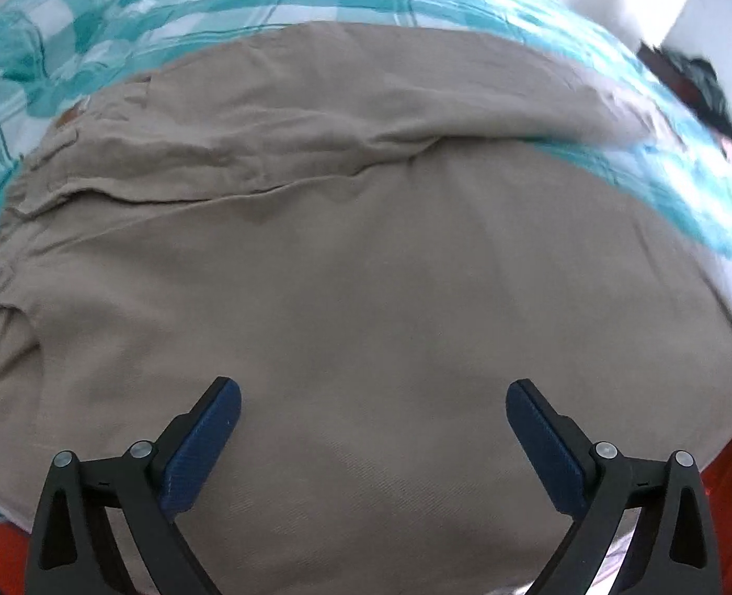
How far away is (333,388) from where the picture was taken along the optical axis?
0.361ft

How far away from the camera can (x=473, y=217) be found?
0.534 feet

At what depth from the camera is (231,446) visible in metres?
0.094

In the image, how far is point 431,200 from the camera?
162 mm

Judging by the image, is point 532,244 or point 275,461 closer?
point 275,461

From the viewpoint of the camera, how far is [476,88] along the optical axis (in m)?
0.218

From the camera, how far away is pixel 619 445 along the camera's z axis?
0.110 meters

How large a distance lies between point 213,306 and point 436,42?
33.5 cm

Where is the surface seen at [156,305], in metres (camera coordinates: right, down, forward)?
(-0.082, 0.004, 0.108)

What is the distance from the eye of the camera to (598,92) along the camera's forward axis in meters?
0.305

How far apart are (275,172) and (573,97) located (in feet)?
1.008

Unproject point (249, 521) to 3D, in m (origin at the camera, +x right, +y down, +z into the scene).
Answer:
(-0.038, 0.073, 0.082)

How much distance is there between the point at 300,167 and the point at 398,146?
0.059 metres

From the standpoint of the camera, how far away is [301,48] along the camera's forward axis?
22.3cm

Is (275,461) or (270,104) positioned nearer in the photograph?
(275,461)

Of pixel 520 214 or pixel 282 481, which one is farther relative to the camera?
pixel 520 214

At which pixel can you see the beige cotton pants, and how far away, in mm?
(355,267), 135 mm

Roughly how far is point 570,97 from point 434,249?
10.42 inches
